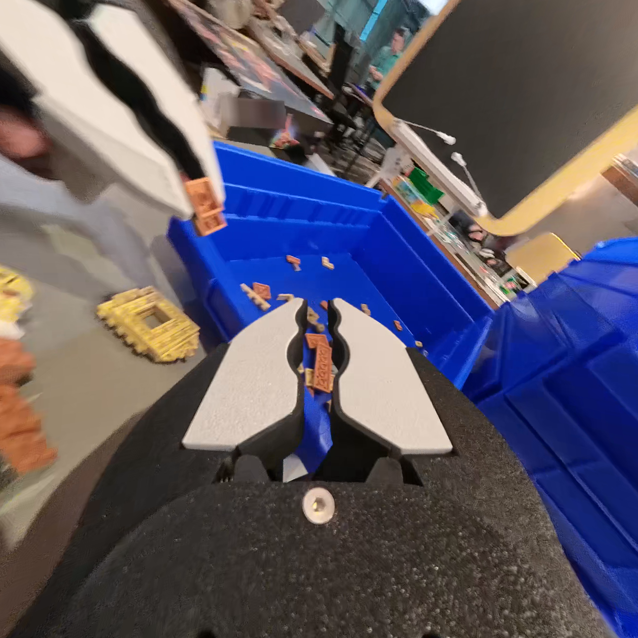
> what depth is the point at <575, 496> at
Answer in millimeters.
It's roughly 191 millimeters from the lens.
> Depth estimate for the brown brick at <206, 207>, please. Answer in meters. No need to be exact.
0.13 meters from the camera.
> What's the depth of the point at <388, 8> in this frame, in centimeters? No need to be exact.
Looks like 484 centimeters.
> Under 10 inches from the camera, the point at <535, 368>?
Yes
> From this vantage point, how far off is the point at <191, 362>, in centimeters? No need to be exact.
19 centimeters, roughly.
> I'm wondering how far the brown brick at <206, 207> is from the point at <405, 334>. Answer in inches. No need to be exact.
The distance is about 12 inches.
